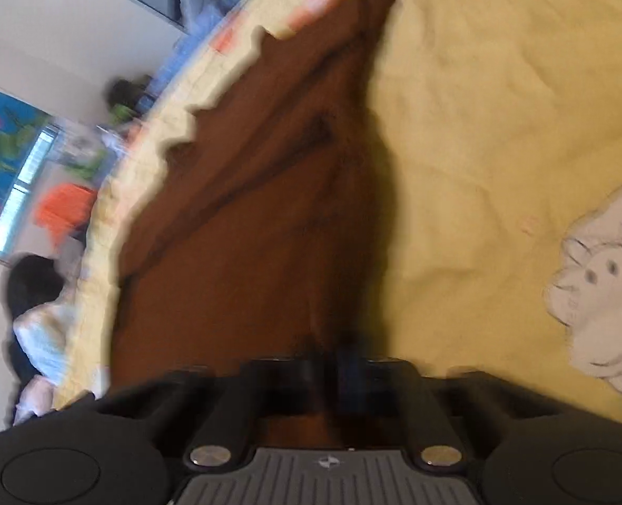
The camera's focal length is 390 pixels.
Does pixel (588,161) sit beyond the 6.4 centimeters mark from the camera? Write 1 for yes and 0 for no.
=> 1
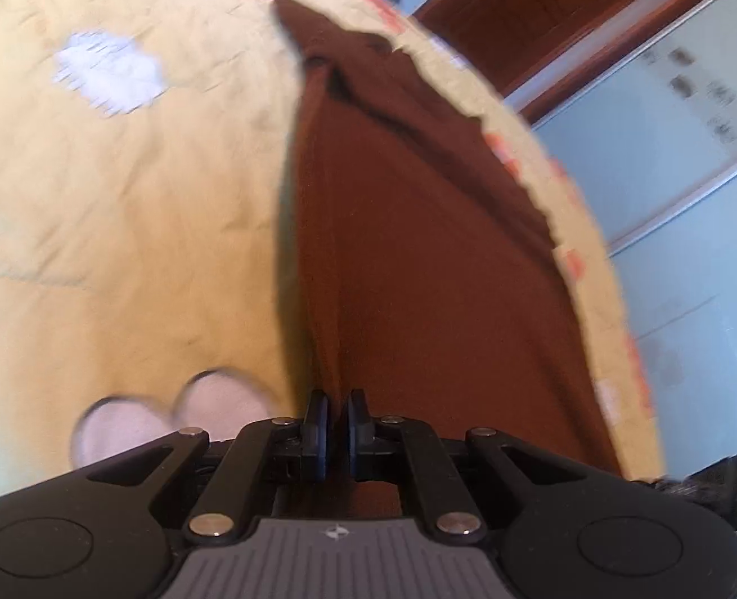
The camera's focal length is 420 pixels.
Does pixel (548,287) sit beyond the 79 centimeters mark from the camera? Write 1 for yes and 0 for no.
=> 0
